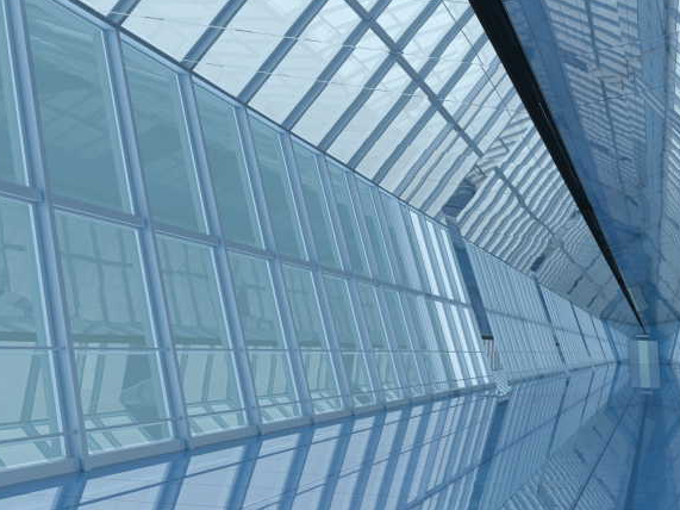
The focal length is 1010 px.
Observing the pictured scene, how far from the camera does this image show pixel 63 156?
134 ft

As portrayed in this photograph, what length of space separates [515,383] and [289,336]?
67.4ft

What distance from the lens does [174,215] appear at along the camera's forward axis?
118ft

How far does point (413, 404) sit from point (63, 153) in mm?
25248

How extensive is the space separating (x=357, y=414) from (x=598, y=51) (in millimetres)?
8904

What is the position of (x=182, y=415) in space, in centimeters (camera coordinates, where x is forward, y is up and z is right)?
(1078, -152, -156)

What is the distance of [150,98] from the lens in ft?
130

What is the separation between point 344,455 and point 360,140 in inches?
277

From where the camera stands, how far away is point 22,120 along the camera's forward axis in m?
9.33

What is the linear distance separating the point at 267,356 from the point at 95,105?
15.0 metres

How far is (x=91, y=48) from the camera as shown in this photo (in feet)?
139

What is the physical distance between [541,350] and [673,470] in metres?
33.6

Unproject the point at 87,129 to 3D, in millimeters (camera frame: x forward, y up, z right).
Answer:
(40523, 5034, -10087)

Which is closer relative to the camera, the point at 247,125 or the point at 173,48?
the point at 173,48

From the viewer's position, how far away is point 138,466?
9216 millimetres

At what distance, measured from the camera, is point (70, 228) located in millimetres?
39161

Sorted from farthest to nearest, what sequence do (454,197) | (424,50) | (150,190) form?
(150,190) > (454,197) > (424,50)

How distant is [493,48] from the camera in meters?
8.80

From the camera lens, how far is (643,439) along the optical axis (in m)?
13.1

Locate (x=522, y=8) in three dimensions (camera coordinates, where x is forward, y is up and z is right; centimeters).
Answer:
(775, 192, 145)

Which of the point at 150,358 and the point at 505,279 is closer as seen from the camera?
the point at 150,358

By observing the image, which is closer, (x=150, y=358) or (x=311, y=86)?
(x=311, y=86)

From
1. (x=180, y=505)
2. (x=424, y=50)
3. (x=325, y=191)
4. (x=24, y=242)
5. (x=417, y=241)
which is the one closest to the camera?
(x=180, y=505)
